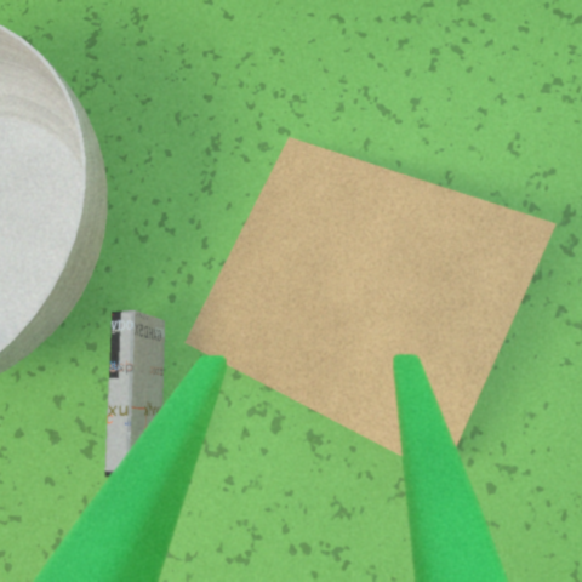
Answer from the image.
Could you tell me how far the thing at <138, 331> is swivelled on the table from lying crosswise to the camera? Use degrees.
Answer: 89°
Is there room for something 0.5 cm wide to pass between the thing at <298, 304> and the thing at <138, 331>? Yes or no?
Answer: Yes
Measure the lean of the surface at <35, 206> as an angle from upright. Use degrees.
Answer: 90°
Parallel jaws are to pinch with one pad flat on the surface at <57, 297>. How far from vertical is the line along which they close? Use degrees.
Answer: 86°
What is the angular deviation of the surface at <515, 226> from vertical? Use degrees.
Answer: 77°
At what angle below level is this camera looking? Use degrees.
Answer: 73°
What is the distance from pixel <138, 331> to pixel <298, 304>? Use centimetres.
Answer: 5.3 cm
